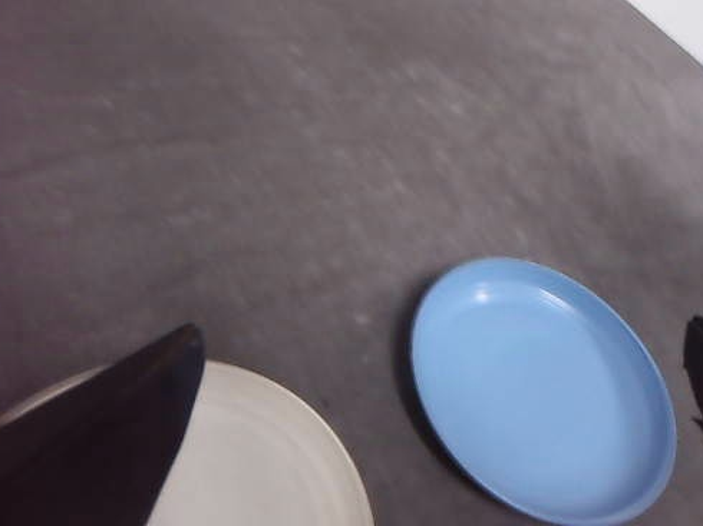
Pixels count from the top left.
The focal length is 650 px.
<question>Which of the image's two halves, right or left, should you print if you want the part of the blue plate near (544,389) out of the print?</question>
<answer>left</answer>
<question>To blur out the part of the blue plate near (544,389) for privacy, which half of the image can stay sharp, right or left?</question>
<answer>left</answer>
